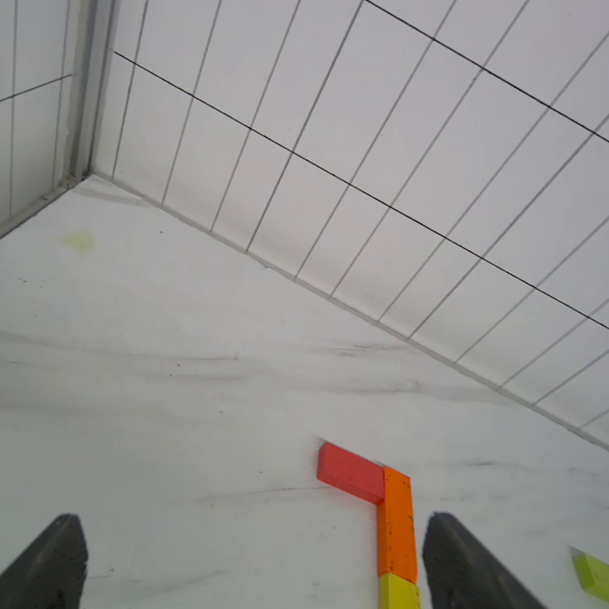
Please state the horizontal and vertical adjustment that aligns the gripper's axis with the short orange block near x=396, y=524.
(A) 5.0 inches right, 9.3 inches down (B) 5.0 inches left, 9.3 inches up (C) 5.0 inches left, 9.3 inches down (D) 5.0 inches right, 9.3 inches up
(A) 5.0 inches right, 9.3 inches down
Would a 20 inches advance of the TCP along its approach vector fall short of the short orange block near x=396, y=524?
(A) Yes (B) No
(B) No
